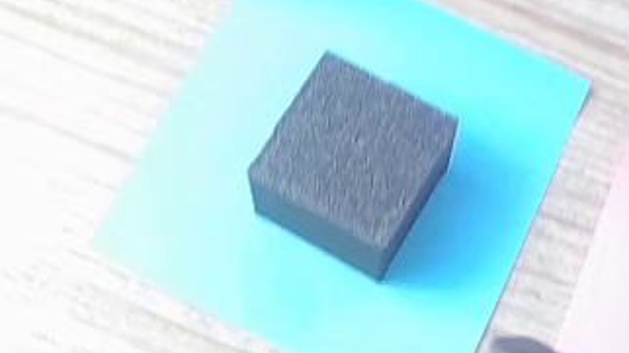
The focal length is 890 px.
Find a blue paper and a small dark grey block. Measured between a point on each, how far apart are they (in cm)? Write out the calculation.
Blue paper: pixel (399, 336), depth ≈ 30.3 cm
Small dark grey block: pixel (356, 123), depth ≈ 29.9 cm
Difference in the image plane ≈ 7.5 cm
Depth difference = 30.3 − 29.9 = 0.4 cm
Distance = √(difference in the image plane² + depth difference²) = √(7.5² + 0.4²) = 7.5 cm
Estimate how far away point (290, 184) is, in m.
0.290
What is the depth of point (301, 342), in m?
0.301
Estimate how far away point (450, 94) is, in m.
0.341
